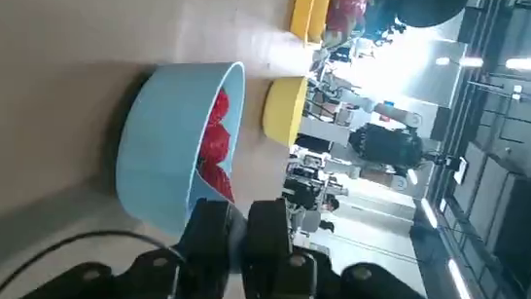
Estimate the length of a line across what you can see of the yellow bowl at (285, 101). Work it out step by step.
Actual size ≈ 9.8 cm
Edge pixels: (276, 141), (290, 78)
Apparent size = √((290 − 276)² + (141 − 78)²) = 65 px
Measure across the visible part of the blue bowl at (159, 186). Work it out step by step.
Actual size ≈ 8.9 cm
Edge pixels: (162, 229), (192, 65)
Apparent size = √((192 − 162)² + (229 − 65)²) = 167 px
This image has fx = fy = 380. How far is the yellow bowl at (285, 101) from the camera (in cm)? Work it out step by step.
Depth = focal length × actual size ÷ apparent size = 380 × 9.8 ÷ 65 = 57.3 cm
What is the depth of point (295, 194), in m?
6.11
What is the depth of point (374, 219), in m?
6.94
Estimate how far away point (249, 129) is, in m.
0.51
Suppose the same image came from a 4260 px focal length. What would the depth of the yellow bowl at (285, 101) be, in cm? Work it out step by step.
Depth = focal length × actual size ÷ apparent size = 4260 × 9.8 ÷ 65 = 642.3 cm
